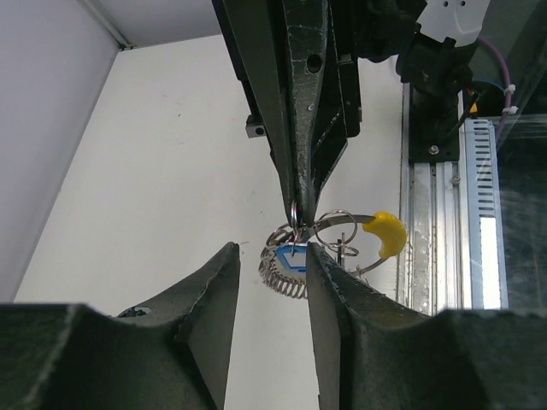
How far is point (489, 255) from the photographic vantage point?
0.426 metres

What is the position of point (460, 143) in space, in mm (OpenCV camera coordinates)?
(277, -96, 495)

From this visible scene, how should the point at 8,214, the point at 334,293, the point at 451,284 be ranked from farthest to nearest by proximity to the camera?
the point at 8,214 → the point at 451,284 → the point at 334,293

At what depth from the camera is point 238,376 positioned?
46.3 cm

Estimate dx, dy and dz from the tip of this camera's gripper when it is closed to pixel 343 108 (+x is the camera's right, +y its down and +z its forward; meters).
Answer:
(0.042, -0.079, 0.055)

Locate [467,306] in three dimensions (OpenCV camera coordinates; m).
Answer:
(0.241, 0.122, 0.412)

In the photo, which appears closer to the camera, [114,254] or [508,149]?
[508,149]

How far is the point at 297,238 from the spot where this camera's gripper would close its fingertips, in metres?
0.025

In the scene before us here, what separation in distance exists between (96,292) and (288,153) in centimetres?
56.3

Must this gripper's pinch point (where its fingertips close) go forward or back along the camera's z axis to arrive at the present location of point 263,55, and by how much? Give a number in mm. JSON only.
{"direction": "forward", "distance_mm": 19}

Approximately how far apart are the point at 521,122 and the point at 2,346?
0.605 meters

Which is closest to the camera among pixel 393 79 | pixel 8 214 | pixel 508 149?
pixel 508 149

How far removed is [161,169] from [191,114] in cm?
13.2

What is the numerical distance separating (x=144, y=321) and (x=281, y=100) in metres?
0.134

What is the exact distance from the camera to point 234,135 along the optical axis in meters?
0.633

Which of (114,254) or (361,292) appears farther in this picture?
(114,254)

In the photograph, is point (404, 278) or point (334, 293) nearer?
point (334, 293)

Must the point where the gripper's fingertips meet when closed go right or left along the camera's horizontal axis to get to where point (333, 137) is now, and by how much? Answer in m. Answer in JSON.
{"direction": "right", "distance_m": 0.038}

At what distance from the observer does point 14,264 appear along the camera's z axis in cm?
66.3

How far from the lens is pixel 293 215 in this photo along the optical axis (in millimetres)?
167

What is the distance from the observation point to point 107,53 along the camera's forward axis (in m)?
0.865

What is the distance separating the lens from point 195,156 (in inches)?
25.34

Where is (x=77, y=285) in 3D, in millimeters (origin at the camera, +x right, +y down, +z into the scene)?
(-362, 142, 611)

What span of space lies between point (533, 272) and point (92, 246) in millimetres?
704

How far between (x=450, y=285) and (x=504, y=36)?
434 mm

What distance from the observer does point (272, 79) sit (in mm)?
170

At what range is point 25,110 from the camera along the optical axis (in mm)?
682
